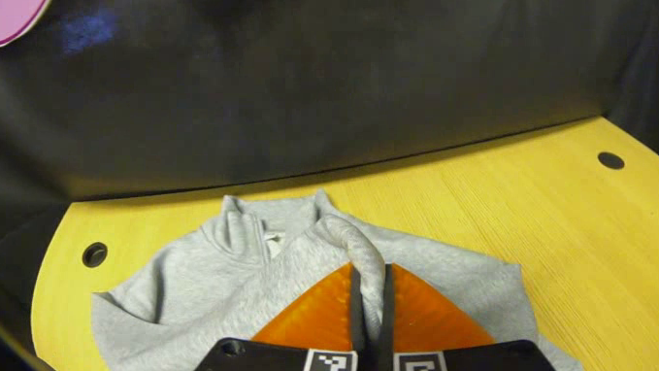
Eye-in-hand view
**Question:** Range to the garment at (x=214, y=287) in centimeters?
**Answer:** 30.2 centimetres

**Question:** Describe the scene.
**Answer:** A light grey garment with a raised collar lies on a yellow wood-grain tabletop. A gripper with orange fingers and black-and-white markers is pinching a fold of the fabric. Behind the table is a dark, smooth surface, with part of a pink rounded object at the upper left.

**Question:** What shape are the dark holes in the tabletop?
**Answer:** They are round.

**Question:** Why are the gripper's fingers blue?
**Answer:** They're orange, not blue.

**Question:** How far off is the garment at (x=214, y=287) from the surface at (x=411, y=97) in centimeters?
**Answer:** 34.3 centimetres

